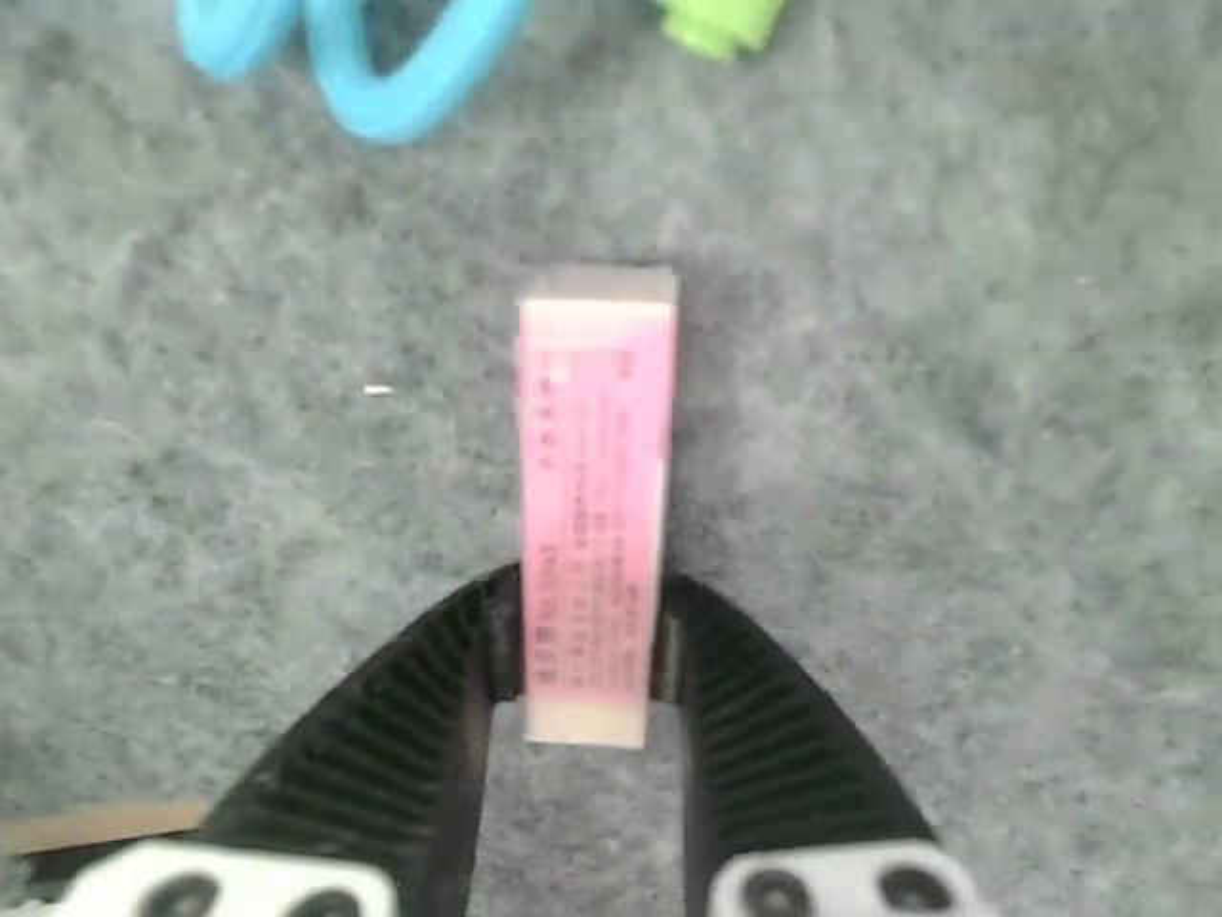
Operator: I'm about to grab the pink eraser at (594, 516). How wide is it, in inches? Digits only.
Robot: 0.7
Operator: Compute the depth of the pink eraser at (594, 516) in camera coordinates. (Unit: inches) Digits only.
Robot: 4.0
